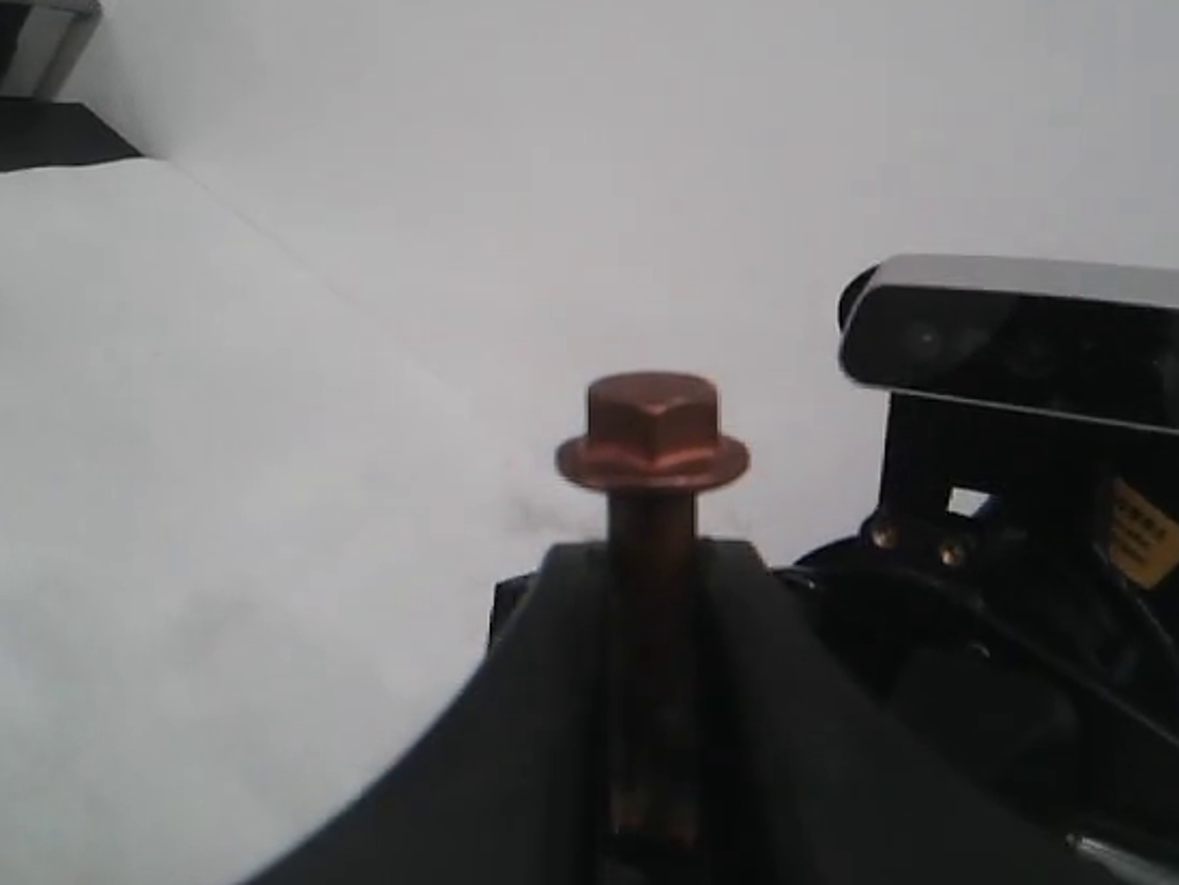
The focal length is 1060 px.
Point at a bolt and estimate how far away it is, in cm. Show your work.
Position in the image: (651, 450)
Endpoints: (610, 768), (664, 374)
Apparent span = √((664 − 610)² + (768 − 374)²) = 398 px
Actual span ≈ 4.0 cm
Depth = focal length × actual span / apparent span = 1060 × 4.0 / 398 = 10.7 cm
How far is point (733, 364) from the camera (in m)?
0.665
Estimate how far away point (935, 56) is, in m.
0.597
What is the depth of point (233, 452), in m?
0.541
